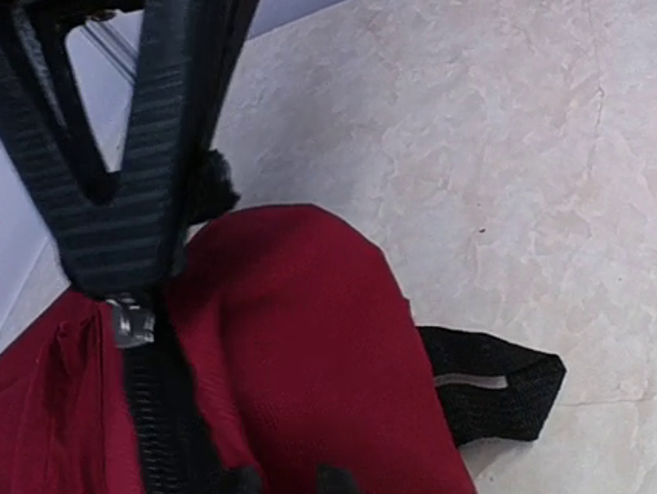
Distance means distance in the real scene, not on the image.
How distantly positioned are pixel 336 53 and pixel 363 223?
0.729ft

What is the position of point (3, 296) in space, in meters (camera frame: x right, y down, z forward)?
(-0.392, 0.064, 0.577)

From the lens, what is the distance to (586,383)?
0.206 m

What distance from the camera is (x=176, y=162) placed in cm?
8.5

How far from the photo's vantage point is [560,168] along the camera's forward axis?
0.904 ft

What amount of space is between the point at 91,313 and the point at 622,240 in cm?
29.3

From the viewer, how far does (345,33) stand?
49.9 cm

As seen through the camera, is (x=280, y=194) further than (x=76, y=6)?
Yes

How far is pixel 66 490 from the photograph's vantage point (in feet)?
0.746

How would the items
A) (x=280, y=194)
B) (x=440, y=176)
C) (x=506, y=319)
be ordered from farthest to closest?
(x=280, y=194) → (x=440, y=176) → (x=506, y=319)

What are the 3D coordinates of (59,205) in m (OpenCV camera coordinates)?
(-0.047, -0.007, 0.087)

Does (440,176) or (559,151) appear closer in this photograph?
(559,151)

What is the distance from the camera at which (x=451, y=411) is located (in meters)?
0.196

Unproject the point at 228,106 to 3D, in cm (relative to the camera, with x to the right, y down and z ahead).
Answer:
(-10.1, -14.3, 53.7)

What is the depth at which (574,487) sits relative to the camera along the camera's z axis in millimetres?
184

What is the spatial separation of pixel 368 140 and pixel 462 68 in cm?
8.7

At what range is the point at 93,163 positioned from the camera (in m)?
0.092

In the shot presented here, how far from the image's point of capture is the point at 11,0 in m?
0.084

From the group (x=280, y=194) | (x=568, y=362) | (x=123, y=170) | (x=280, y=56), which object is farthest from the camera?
(x=280, y=56)

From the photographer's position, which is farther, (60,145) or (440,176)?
(440,176)

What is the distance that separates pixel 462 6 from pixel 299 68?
168 millimetres

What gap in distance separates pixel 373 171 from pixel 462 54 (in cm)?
11.9

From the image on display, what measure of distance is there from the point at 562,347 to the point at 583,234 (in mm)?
59
